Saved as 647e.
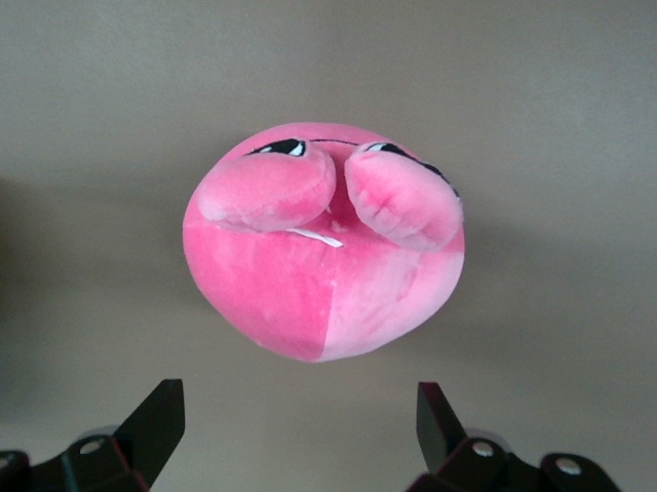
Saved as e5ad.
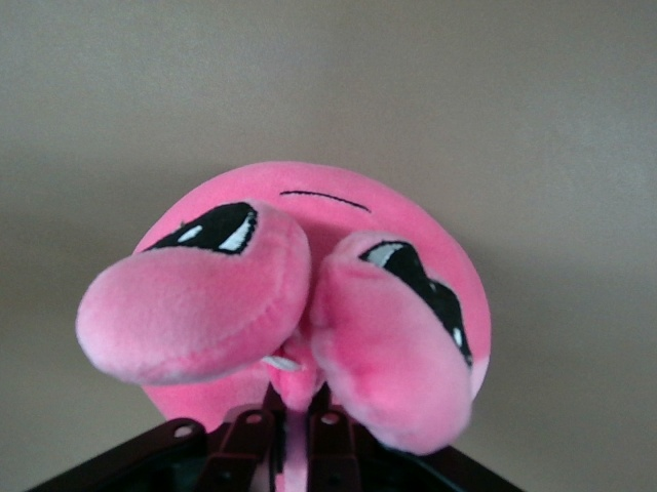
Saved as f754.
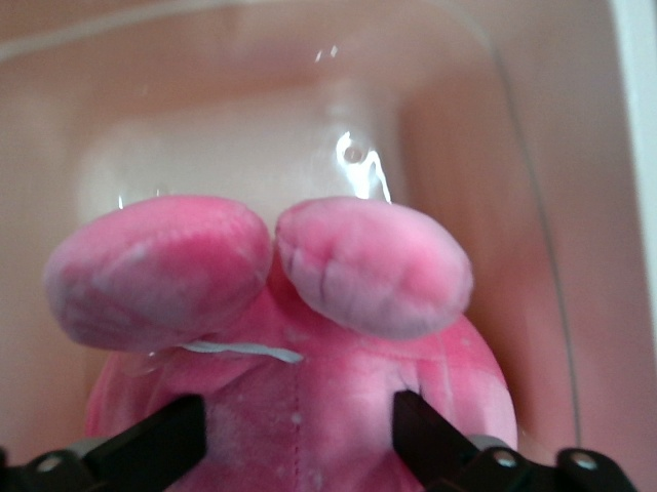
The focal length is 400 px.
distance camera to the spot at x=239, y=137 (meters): 0.227
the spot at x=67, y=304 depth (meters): 0.118
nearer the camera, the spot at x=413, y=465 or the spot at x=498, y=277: spot at x=413, y=465
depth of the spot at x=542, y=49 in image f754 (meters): 0.154
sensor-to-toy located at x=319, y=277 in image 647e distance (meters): 0.203
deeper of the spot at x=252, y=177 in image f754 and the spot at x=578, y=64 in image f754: spot at x=252, y=177 in image f754
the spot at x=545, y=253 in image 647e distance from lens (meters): 0.343
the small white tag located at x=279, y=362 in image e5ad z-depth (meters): 0.124
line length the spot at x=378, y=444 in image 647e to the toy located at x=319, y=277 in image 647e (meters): 0.272
